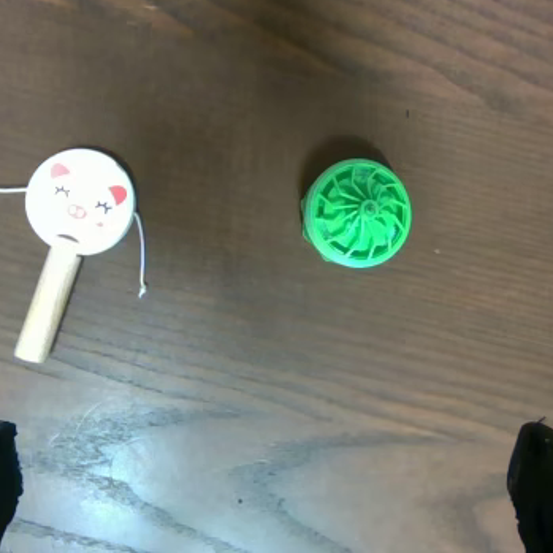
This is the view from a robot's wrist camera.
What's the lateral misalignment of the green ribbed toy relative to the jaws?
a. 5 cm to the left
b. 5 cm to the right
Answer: b
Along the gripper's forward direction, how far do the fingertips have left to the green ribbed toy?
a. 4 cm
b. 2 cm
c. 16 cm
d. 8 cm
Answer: c
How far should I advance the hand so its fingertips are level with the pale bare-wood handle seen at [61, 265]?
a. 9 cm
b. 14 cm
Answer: b
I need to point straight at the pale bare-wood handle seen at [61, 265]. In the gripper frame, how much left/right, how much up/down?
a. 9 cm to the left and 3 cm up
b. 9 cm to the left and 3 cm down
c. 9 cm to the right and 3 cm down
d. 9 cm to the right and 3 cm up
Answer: b
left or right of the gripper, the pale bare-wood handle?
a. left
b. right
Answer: a
